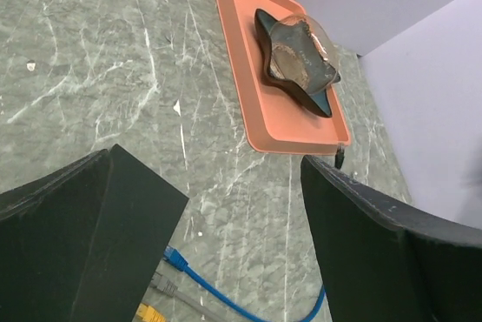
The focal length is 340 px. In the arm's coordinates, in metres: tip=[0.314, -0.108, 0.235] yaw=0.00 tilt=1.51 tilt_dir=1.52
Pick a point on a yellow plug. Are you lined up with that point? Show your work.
Yellow plug: at (146, 313)
Going straight down, the gripper lands at: (60, 255)
Offset right in the picture ~ 0.081 m
Offset up in the picture ~ -0.040 m
Picture right, in the arm's axes = (cos(yaw), sin(yaw)) = (cos(0.00), sin(0.00)) = (1.000, 0.000)
Picture up, in the arm's axes = (-sin(yaw), cos(yaw)) = (0.000, 1.000)
Move = offset right * picture right + offset up * picture up = 0.081 * (1.000, 0.000) + (-0.040) * (0.000, 1.000) = (0.081, -0.040) m
Target = tip + move = (0.314, -0.108) + (0.081, -0.040) = (0.395, -0.148) m
Distance to move = sqrt(0.081**2 + (-0.040)**2) = 0.090 m
Lined up (within 0.02 m)? 0.090 >= 0.02, so no
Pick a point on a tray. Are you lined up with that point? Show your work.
Tray: at (280, 126)
Going straight down, the gripper lands at: (60, 255)
Offset right in the picture ~ 0.274 m
Offset up in the picture ~ 0.236 m
Picture right, in the arm's axes = (cos(yaw), sin(yaw)) = (cos(0.00), sin(0.00)) = (1.000, 0.000)
Picture up, in the arm's axes = (-sin(yaw), cos(yaw)) = (0.000, 1.000)
Move = offset right * picture right + offset up * picture up = 0.274 * (1.000, 0.000) + 0.236 * (0.000, 1.000) = (0.274, 0.236) m
Target = tip + move = (0.314, -0.108) + (0.274, 0.236) = (0.588, 0.128) m
Distance to move = sqrt(0.274**2 + 0.236**2) = 0.362 m
Lined up (within 0.02 m)? 0.362 >= 0.02, so no
